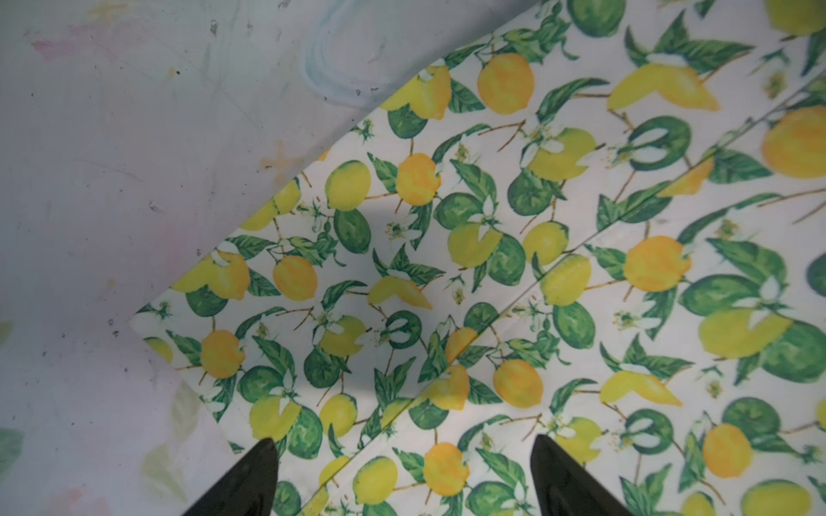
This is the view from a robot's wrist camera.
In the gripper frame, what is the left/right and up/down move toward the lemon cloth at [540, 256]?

right by 6.8 centimeters / up by 2.8 centimeters

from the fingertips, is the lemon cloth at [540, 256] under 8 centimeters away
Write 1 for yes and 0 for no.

0

